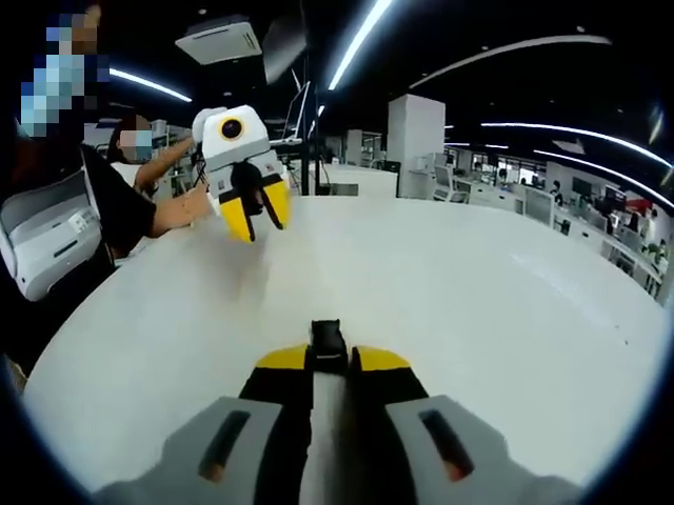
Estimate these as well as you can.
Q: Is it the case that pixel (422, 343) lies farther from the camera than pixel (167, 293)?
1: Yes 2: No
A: 2
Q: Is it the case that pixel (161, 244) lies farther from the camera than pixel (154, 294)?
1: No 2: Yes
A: 2
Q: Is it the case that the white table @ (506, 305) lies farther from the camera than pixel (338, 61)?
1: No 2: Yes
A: 1
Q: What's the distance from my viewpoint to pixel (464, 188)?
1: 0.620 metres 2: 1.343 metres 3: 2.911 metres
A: 3
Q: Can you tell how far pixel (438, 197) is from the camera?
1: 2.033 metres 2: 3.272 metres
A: 2
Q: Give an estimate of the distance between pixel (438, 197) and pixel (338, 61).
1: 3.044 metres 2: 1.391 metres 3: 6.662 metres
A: 1
